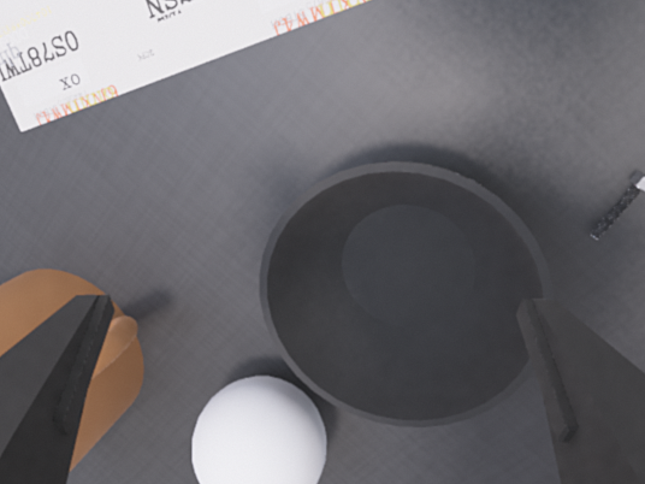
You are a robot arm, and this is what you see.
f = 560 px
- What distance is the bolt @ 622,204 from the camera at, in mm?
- 194 mm
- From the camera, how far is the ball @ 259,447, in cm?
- 21.2 cm
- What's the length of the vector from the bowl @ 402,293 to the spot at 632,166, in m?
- 0.092 m
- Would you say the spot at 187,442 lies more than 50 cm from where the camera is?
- no
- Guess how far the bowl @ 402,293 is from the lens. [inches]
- 8.9 in
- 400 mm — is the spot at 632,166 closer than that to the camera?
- yes
